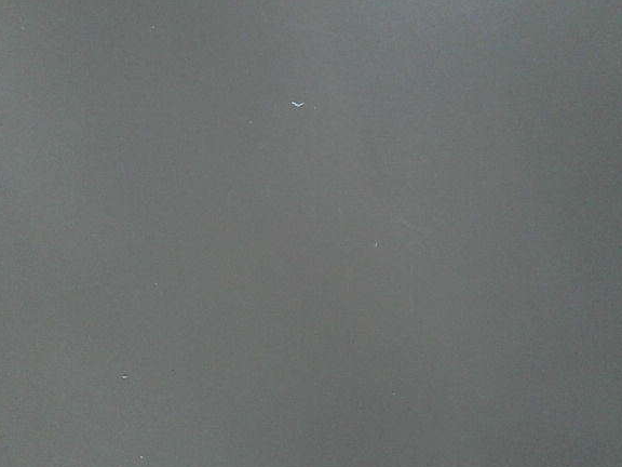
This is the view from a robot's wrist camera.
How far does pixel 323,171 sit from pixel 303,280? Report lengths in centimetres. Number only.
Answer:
7.0
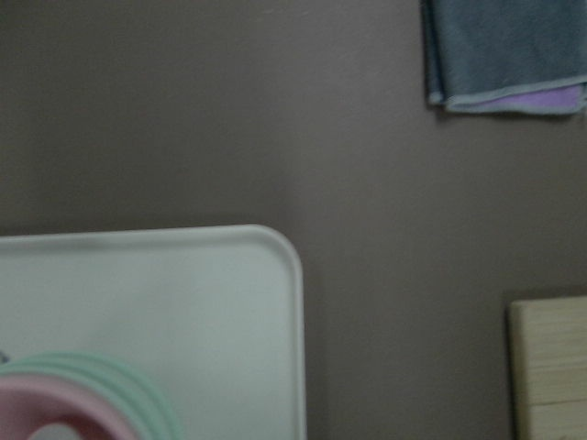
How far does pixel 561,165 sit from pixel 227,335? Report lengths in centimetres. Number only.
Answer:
27.0
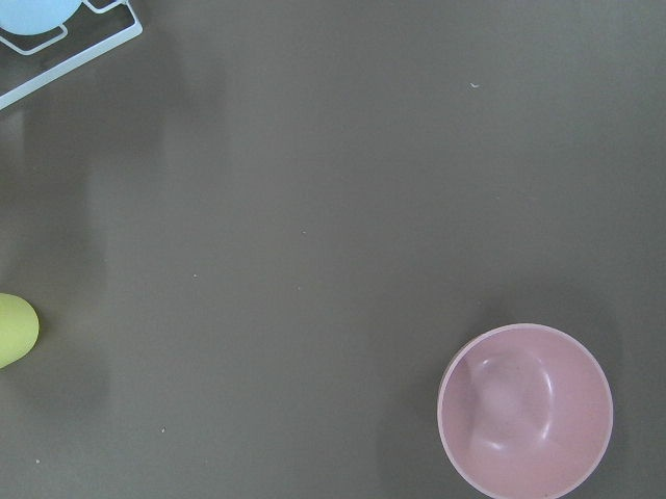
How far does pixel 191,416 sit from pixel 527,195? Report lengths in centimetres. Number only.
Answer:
34.6
